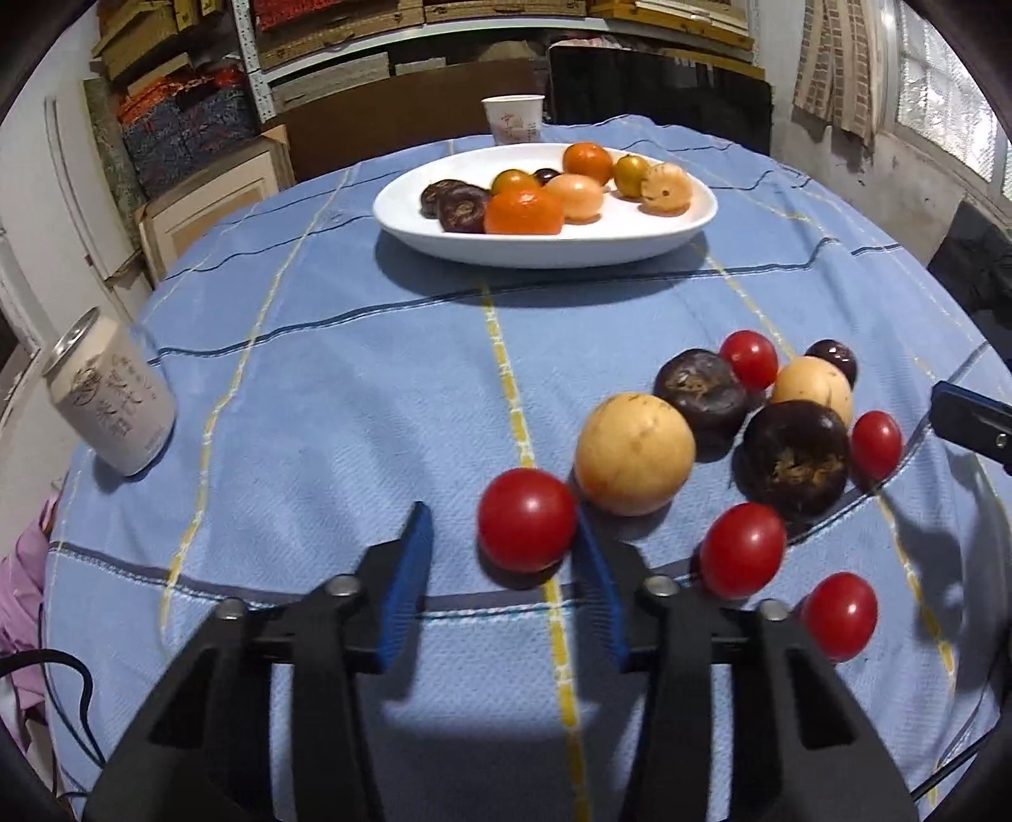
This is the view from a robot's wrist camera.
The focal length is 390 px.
### First claim: the large orange @ (x=511, y=212) is closer to the camera than the red tomato @ (x=525, y=509). Second claim: the red tomato @ (x=525, y=509) is closer to the camera than the large orange @ (x=511, y=212). Which should be accepted, the second claim or the first claim?
the second claim

### If the paper cup were moved to exactly where the red tomato @ (x=525, y=509) is, would it look bigger in the photo?
yes

### To crop the paper cup out of the photo while keeping the red tomato @ (x=525, y=509), which edge should you trim from: bottom or top?
top

### With only the camera's flash lighting them and equally reflective surfaces, which should I tell someone will look brighter, the paper cup or the large orange @ (x=511, y=212)?
the large orange

